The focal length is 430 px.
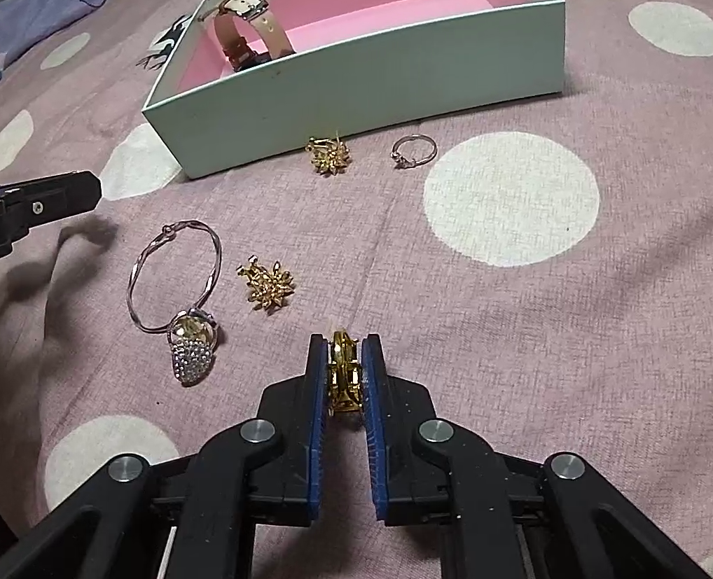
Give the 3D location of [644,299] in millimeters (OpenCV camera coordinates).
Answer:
(95, 6, 120)

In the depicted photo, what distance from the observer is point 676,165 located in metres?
0.137

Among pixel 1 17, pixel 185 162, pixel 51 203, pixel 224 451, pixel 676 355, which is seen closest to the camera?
pixel 224 451

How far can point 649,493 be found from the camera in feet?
0.288

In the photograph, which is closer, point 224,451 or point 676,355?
point 224,451

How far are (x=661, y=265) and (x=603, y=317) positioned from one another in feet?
0.102

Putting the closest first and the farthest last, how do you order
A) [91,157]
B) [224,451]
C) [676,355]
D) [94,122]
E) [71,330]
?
1. [224,451]
2. [676,355]
3. [71,330]
4. [91,157]
5. [94,122]

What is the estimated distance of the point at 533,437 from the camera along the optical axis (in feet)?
0.355

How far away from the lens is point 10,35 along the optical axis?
1.304 ft

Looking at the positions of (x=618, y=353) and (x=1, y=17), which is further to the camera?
(x=1, y=17)

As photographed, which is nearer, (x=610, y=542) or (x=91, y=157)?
(x=610, y=542)

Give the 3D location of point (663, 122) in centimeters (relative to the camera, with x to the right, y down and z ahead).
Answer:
(14.3, -7.1, 15.0)

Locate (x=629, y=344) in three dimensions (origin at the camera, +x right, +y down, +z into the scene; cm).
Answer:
(8.4, 1.9, 11.4)

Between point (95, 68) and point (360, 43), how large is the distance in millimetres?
301

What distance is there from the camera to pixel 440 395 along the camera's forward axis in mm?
124

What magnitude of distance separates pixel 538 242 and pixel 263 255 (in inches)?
4.10

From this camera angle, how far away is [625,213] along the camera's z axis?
0.444ft

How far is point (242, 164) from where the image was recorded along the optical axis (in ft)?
0.669

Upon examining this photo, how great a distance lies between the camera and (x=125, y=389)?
14.9 centimetres

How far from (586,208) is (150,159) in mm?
225

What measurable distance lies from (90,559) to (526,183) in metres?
0.170

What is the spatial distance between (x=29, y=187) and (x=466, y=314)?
176 millimetres

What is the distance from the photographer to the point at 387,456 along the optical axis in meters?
0.076
